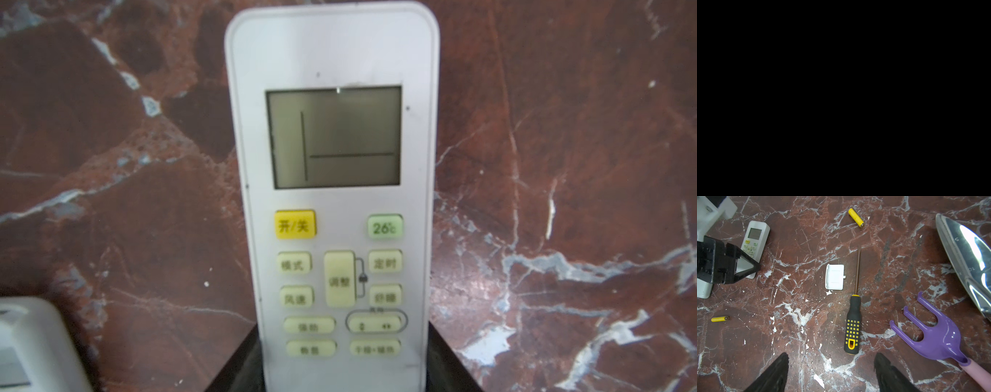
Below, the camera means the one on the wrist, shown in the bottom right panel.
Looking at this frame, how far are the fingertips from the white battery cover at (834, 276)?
15.7 cm
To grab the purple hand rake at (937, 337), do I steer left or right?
right
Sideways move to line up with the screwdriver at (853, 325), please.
4.1 cm to the right
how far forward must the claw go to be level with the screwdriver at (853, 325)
8.2 cm
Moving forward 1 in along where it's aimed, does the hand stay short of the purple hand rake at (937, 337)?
yep
